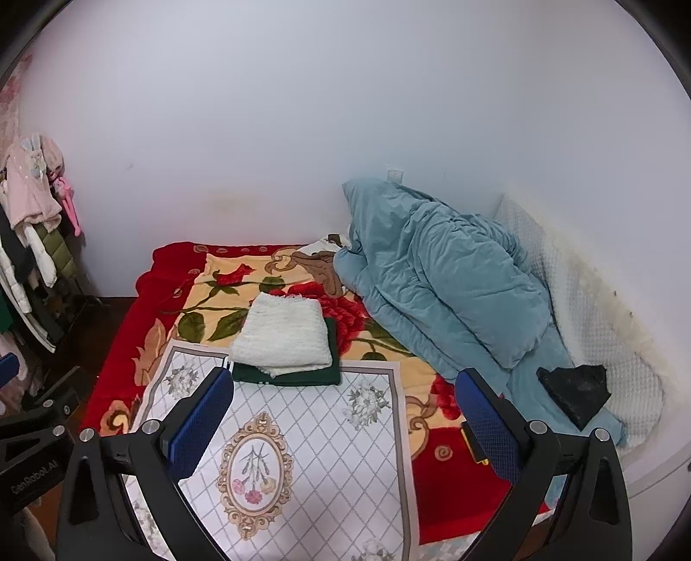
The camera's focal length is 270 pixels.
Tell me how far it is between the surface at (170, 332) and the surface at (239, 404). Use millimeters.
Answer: 413 millimeters.
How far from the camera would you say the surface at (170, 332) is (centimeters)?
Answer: 84.4 centimeters.
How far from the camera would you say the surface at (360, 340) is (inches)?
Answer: 37.4 inches.
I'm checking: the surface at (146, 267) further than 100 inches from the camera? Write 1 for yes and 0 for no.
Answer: 0
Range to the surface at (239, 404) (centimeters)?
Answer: 69.9 centimeters.
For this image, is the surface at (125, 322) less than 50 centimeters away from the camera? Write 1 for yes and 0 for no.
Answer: 0
